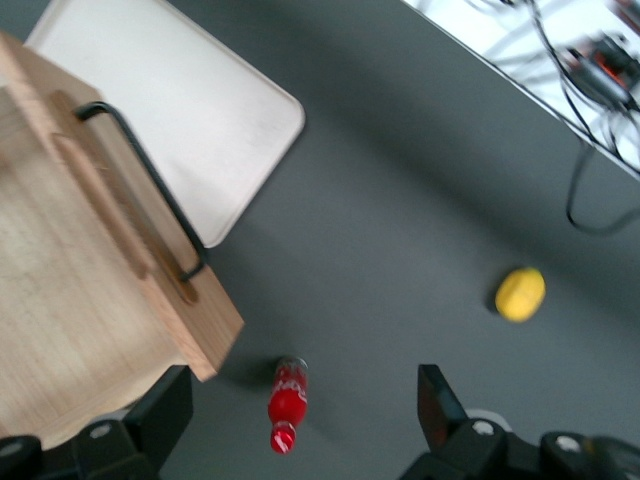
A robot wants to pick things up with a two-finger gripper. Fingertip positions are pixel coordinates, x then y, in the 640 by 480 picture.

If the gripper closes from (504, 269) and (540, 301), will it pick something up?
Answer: Yes

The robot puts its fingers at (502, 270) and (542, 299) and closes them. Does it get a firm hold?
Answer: Yes

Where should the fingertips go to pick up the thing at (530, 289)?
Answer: [[497, 273], [545, 296]]

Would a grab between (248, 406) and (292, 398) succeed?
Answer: No

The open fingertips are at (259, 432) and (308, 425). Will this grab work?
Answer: Yes

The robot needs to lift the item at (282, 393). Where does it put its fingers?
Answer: [[261, 425], [306, 424]]

